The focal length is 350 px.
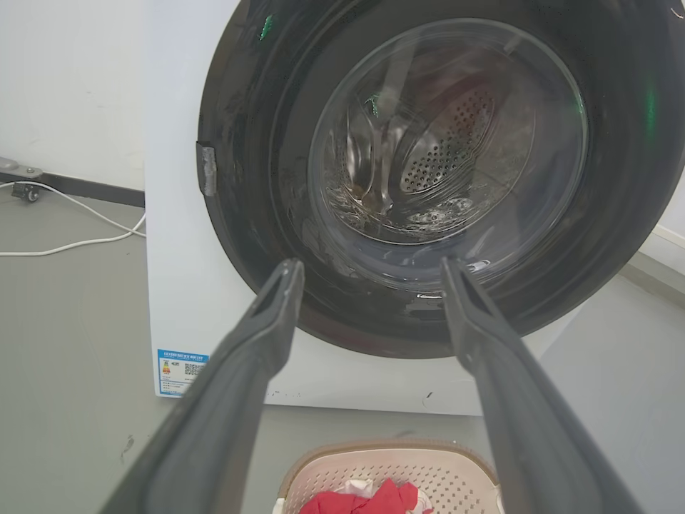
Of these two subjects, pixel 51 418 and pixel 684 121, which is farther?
pixel 51 418

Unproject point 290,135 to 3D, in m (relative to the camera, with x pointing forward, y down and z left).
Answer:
(0.347, -0.119, 0.050)

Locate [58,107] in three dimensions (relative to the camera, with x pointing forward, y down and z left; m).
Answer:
(0.930, -0.382, 0.721)

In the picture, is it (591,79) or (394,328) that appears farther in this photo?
(394,328)

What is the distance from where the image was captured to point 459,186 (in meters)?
0.456

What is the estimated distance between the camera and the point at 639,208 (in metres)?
0.367

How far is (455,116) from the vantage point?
0.395m

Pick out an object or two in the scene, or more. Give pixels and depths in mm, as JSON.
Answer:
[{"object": "basket", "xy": [438, 474], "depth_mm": 517}]

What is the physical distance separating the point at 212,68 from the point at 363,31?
133mm

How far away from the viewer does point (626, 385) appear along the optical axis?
0.889 m

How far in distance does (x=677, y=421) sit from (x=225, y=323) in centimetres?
113.6

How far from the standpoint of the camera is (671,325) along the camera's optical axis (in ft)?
3.927

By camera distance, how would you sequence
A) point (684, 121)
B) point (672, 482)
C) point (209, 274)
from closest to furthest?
1. point (684, 121)
2. point (209, 274)
3. point (672, 482)

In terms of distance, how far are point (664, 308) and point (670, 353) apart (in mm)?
374

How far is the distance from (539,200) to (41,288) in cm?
93.6

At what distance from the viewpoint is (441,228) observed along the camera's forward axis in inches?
19.23

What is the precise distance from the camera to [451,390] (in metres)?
0.627

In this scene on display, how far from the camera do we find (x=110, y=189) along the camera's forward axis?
1062mm
